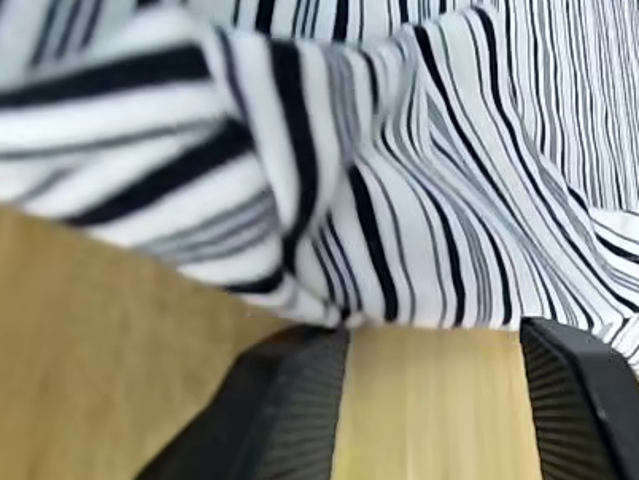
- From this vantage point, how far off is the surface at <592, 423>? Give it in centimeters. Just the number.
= 5.8
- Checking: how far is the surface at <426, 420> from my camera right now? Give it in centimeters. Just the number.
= 12.9
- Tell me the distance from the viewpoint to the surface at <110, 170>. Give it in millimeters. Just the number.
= 94
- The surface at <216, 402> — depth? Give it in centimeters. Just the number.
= 6.9
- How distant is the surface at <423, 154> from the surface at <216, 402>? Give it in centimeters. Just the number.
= 10.3
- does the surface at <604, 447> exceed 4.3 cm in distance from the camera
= yes
